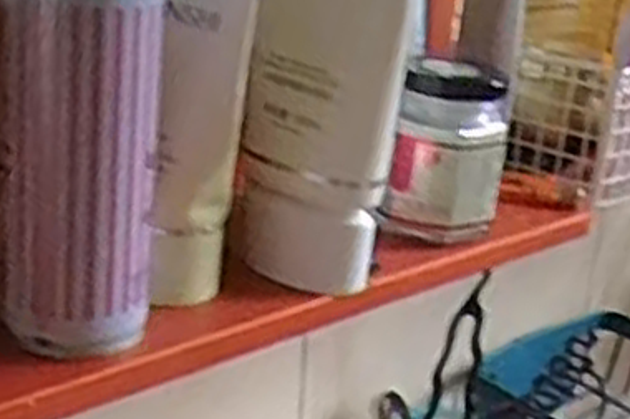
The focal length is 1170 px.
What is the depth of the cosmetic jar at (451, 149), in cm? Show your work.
Edges: (468, 62), (430, 242)
Physical span ≈ 7.7 cm
Span in the image = √((468 − 430)² + (242 − 62)²) = 184 px
Distance from the camera = focal length × physical span / span in the image = 1170 × 7.7 / 184 = 49.0 cm
